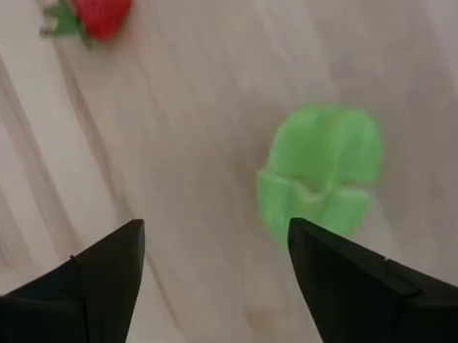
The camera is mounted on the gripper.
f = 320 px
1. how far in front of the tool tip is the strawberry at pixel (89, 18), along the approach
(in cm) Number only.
9.2
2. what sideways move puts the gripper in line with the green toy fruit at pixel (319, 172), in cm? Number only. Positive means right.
4.8
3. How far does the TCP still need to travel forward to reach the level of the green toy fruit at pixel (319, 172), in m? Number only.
0.034
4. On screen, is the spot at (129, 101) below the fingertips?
no
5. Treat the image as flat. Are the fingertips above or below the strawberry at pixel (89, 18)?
below
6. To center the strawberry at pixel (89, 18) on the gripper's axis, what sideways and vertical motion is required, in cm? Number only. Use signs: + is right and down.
-6.2, -7.7
